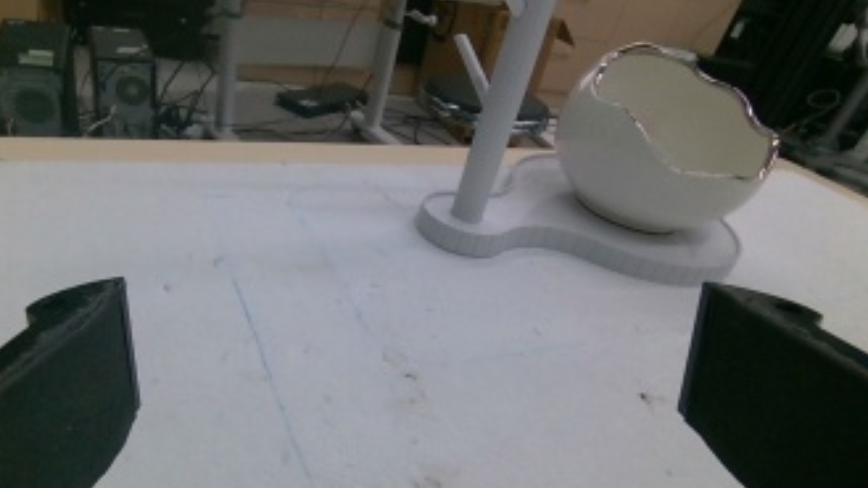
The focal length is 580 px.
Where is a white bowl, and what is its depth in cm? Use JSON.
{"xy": [671, 127], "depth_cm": 42.2}
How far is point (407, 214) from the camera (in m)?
0.38
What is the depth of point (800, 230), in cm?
48.8
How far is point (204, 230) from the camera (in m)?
0.32
